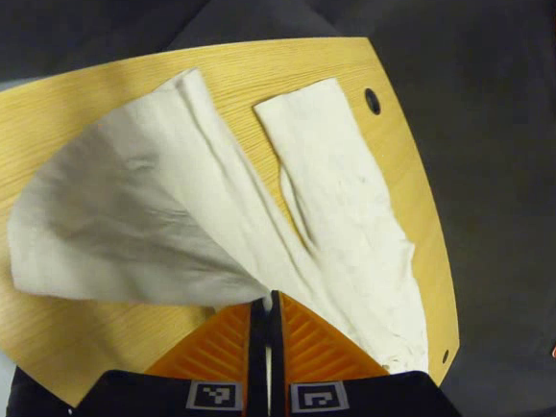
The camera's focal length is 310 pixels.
Check whether the distance from the camera to pixel (332, 312) is below 80 cm.
A) Yes
B) No
=> A
At what distance from the camera does pixel (358, 194) appear?
A) 44 cm
B) 66 cm
C) 100 cm
=> A
I need to know which is nearer the camera, pixel (445, 203) or pixel (84, 168).
A) pixel (84, 168)
B) pixel (445, 203)
=> A
Is pixel (308, 246) farther from the camera than pixel (2, 178)?
A) No
B) Yes
=> B
Camera-to-pixel (405, 208) range?
A) 99 cm
B) 18 cm
C) 32 cm
D) 56 cm
=> D
